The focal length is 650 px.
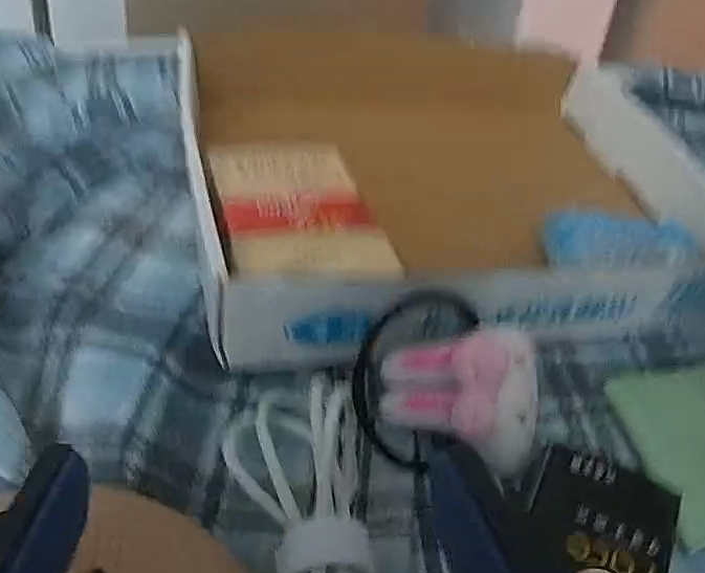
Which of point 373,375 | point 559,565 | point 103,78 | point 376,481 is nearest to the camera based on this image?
point 559,565

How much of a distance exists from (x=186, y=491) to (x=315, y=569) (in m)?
0.051

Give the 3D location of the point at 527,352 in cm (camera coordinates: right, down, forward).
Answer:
(5.5, 2.0, 19.7)

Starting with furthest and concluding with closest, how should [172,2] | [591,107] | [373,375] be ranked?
[172,2] > [591,107] > [373,375]

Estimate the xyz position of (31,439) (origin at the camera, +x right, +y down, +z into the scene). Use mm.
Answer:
(-93, 46, 170)

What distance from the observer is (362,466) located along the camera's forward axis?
0.613ft

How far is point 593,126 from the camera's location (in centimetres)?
35.7

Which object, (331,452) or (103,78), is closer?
(331,452)

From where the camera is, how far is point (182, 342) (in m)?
0.206

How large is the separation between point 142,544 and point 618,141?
0.317m

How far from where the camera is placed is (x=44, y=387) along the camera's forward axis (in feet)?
0.599

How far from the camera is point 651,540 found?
157mm

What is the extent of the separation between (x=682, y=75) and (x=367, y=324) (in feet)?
1.398

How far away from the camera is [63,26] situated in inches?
53.80

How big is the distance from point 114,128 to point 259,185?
11.1 centimetres

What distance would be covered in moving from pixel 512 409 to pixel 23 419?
5.81 inches

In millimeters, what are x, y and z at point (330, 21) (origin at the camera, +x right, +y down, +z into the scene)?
(-28, -453, 1041)

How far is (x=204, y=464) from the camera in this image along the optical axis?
17.5cm

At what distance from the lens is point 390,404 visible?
189mm

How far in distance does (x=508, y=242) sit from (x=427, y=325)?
0.292 ft

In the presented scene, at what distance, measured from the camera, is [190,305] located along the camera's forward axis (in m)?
0.221

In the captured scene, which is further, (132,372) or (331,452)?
(132,372)

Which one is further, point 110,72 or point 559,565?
point 110,72
